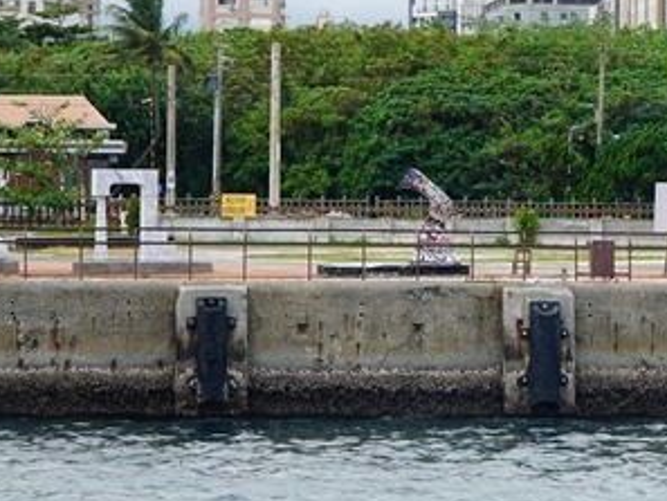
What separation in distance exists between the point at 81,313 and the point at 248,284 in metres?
2.90

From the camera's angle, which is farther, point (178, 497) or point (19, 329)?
point (19, 329)

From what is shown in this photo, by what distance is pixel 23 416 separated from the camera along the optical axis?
39602 millimetres

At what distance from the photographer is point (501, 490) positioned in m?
32.9

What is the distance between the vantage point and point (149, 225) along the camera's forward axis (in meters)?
48.7

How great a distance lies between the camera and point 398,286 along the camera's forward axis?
39556mm

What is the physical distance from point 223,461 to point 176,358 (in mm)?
4440

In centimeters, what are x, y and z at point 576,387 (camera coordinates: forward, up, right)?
(3911, -234, 414)

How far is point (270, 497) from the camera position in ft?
107

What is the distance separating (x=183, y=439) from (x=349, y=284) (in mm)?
4244

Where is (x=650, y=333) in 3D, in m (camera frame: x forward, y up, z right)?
(39.38, -1.44, 5.46)

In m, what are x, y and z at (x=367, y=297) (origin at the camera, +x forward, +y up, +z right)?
(39.50, -0.81, 0.58)

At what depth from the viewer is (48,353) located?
3955cm

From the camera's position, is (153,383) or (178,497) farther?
(153,383)

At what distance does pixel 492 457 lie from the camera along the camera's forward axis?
35.7 metres

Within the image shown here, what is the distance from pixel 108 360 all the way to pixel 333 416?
13.0ft

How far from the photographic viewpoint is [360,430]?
38.5 m

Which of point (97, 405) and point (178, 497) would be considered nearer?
point (178, 497)

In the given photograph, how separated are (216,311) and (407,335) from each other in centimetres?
332

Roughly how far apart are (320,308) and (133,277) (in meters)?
4.92

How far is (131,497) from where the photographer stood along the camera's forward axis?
32491 mm
